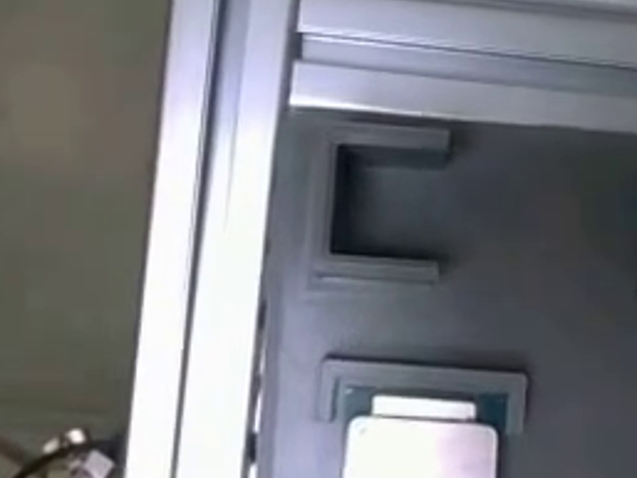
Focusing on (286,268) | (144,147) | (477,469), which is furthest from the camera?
(144,147)

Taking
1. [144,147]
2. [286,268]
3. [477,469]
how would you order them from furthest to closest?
[144,147] > [286,268] > [477,469]

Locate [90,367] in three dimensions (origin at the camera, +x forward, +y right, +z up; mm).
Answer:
(1151, -266, -152)

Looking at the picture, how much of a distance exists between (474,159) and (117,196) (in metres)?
0.931

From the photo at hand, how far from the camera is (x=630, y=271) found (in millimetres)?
272

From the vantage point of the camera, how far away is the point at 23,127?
46.60 inches

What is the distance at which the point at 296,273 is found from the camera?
0.280 meters

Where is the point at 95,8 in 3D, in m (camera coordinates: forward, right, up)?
(1.188, -0.260, 0.269)

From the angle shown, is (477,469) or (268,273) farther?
(268,273)

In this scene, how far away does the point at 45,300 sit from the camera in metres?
1.163

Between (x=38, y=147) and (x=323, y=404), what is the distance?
97.9 centimetres

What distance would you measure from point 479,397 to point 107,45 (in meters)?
0.999

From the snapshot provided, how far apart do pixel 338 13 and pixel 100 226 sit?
91.3 centimetres

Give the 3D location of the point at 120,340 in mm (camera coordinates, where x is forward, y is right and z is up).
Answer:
(1151, -230, -120)

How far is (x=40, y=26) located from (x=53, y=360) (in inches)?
15.53

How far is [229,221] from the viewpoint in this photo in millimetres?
291

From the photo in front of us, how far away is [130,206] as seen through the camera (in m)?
1.164

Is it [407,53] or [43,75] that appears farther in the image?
[43,75]

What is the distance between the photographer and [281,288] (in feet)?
0.922

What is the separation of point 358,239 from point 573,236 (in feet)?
0.201

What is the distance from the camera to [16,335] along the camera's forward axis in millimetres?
1163

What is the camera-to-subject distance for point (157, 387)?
0.289 metres

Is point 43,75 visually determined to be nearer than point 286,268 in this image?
No
